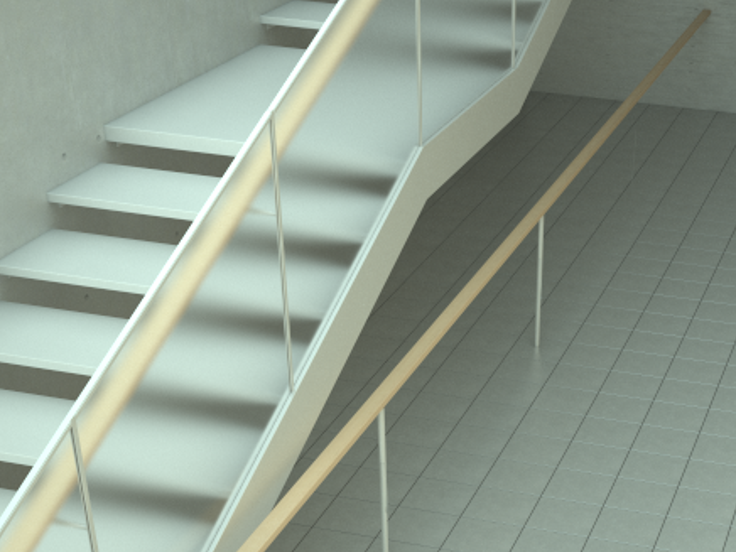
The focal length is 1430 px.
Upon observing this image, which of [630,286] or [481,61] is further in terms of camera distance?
[630,286]

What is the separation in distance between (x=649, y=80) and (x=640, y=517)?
202 inches

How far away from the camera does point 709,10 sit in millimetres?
13658

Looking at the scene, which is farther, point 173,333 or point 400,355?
point 400,355

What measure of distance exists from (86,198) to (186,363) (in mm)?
2211

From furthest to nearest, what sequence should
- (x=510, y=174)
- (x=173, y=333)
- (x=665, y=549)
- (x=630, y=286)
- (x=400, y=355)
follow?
(x=510, y=174) > (x=630, y=286) > (x=400, y=355) > (x=665, y=549) > (x=173, y=333)

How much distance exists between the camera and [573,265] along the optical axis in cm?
1022

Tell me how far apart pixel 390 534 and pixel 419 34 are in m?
2.20

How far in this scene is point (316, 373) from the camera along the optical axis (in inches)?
230

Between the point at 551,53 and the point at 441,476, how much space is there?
7717mm

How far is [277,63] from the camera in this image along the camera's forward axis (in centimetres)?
852

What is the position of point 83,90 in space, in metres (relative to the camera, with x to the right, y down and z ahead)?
(-1.26, -0.77, 7.19)

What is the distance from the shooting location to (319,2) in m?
9.26

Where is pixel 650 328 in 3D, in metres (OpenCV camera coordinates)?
(1.77, 0.30, 9.18)

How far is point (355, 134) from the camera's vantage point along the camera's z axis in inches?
239

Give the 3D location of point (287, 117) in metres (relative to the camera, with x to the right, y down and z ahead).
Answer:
(-0.27, -0.52, 5.45)

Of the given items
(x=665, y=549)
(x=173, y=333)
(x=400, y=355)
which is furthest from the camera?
(x=400, y=355)

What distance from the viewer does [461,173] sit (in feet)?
39.9

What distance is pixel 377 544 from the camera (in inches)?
267

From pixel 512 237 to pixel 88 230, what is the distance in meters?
2.25

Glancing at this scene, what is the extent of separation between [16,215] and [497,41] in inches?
103

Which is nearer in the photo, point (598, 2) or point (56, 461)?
point (56, 461)

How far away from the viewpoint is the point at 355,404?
821 centimetres
